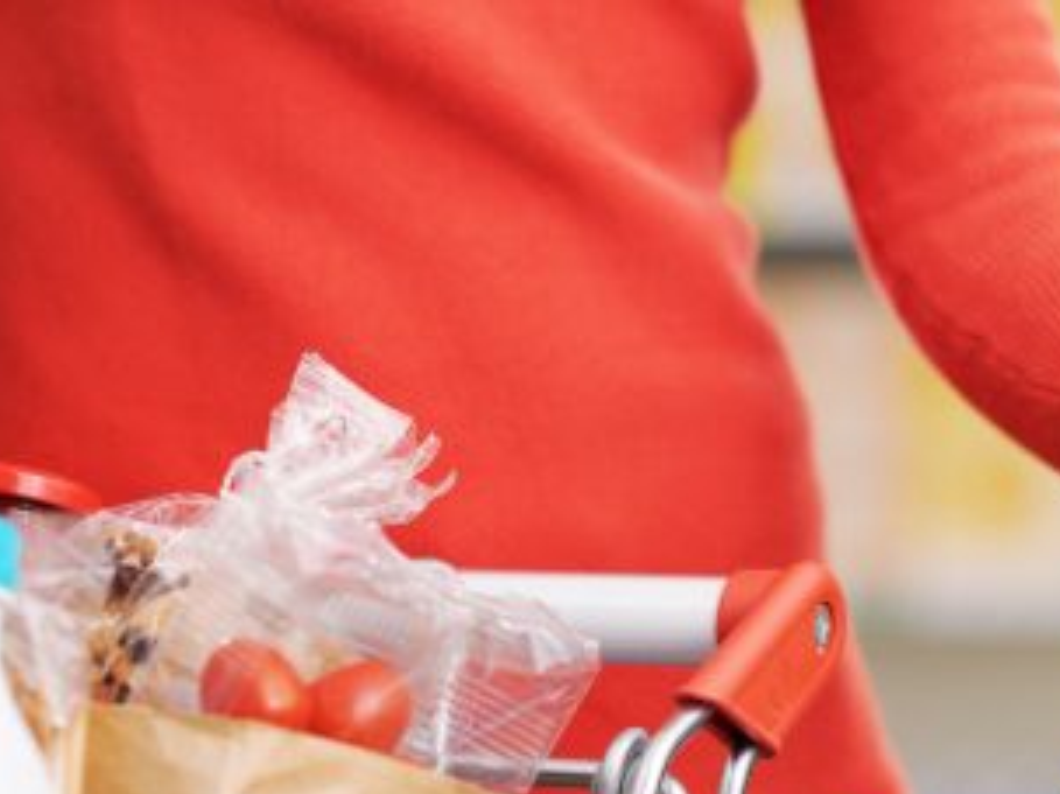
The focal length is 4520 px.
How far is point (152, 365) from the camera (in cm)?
155.7
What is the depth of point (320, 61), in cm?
156.0
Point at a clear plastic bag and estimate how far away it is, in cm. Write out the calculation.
Position in the image: (323, 596)
Endpoints: (85, 519), (589, 680)
Apparent size = √((589 - 85)² + (680 - 519)²) = 529 px
Actual size ≈ 14.5 cm
Distance = focal length · actual size / apparent size = 4520 · 14.5 / 529 = 123.9 cm
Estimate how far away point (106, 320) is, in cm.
156.0
